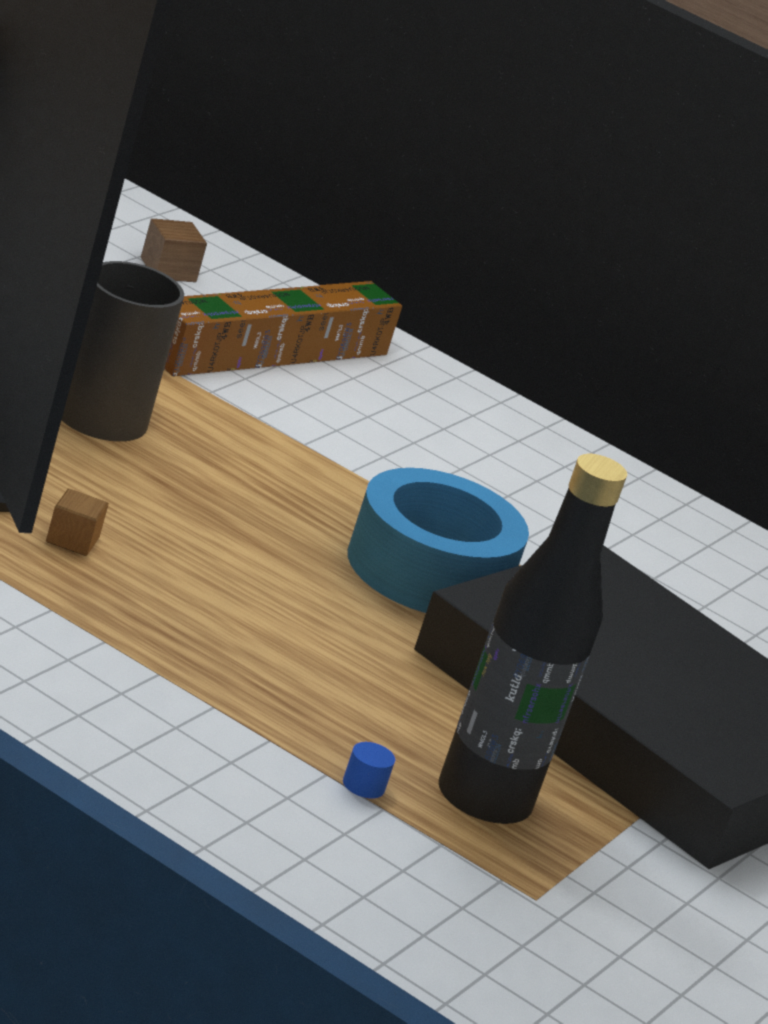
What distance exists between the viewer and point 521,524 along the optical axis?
210.9 centimetres

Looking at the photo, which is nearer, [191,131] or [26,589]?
[26,589]

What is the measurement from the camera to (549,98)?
8.197 ft

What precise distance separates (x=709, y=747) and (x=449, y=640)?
185mm

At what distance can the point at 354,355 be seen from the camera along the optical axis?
2.376 metres

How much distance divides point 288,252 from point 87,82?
93.0 centimetres

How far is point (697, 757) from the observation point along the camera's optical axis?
191.0 centimetres

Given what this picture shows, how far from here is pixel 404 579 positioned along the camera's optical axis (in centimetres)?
206.1

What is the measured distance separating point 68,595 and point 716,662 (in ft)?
1.373

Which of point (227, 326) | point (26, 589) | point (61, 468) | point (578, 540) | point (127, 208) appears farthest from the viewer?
point (127, 208)

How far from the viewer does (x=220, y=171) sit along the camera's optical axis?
2691 millimetres

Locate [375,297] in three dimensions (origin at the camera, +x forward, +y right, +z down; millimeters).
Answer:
(2378, -6, -163)

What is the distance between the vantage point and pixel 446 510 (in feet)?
7.014

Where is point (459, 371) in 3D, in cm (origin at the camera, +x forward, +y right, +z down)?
(241.3, 5.8, -10.8)

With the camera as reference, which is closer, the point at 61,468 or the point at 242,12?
the point at 61,468

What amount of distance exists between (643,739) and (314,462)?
0.404 meters

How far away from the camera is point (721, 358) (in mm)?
2477
